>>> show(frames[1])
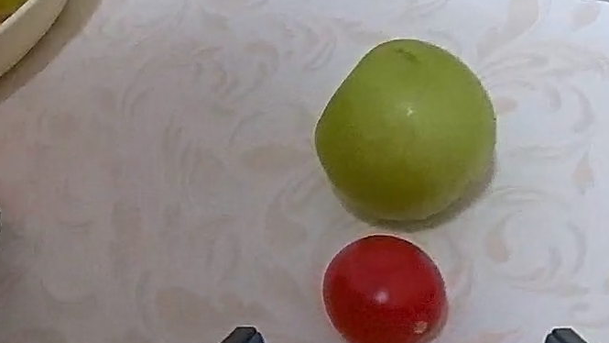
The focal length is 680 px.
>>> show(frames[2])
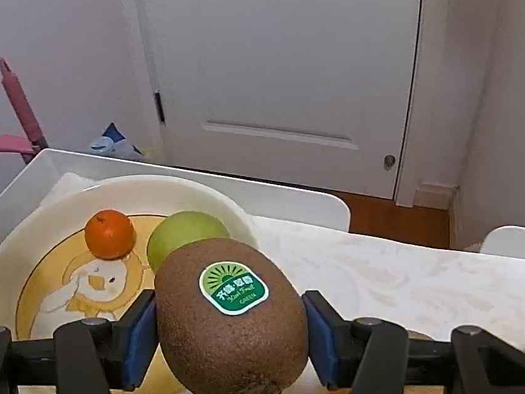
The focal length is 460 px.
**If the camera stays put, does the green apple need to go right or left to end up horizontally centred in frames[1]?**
Left

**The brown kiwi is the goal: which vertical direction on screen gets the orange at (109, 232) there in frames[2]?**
Down

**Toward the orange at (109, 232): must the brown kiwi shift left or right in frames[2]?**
Left

